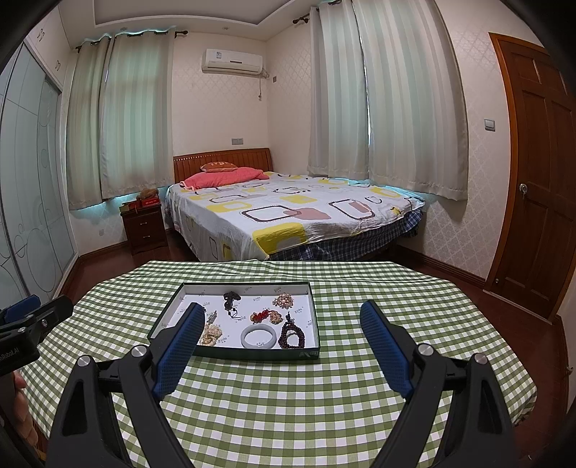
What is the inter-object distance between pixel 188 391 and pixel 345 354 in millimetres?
283

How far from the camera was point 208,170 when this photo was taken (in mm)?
2229

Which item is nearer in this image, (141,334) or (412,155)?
(141,334)

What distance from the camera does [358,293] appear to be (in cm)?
52.5

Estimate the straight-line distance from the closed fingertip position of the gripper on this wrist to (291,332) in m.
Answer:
0.315

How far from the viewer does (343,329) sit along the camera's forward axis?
16.30 inches

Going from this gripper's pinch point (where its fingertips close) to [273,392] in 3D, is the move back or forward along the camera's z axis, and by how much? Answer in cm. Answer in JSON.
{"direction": "forward", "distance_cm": 16.1}

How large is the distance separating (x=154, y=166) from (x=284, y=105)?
5.876ft

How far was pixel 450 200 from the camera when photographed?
4.158 feet

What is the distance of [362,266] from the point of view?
2.269 ft

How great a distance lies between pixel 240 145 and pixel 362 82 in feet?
5.971

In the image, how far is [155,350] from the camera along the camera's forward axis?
0.073m

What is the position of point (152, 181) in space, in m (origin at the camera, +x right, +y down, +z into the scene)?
(-1.473, -0.751, 2.138)

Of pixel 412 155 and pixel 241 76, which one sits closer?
pixel 412 155

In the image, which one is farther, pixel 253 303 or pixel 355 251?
pixel 355 251

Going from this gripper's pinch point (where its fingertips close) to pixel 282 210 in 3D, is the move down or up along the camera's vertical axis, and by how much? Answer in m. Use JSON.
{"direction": "up", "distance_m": 0.211}

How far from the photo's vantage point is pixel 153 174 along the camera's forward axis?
2.117m

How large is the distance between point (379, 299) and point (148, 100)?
110.19 inches

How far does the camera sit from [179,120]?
7.052ft

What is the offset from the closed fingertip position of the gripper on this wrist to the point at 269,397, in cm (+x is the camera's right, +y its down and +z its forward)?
(-1.9, 19.5, 15.3)

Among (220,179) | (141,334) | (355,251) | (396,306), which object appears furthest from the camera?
(220,179)

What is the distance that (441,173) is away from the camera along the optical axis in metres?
1.220

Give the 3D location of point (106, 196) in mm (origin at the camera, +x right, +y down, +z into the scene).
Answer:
(-1900, -553, 1794)

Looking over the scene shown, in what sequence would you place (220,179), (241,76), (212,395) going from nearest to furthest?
(212,395), (220,179), (241,76)

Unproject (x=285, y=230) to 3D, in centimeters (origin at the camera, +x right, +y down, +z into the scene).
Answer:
(1.7, -6.0, 80.4)

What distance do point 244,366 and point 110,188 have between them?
2456 mm

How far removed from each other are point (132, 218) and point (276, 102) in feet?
7.663
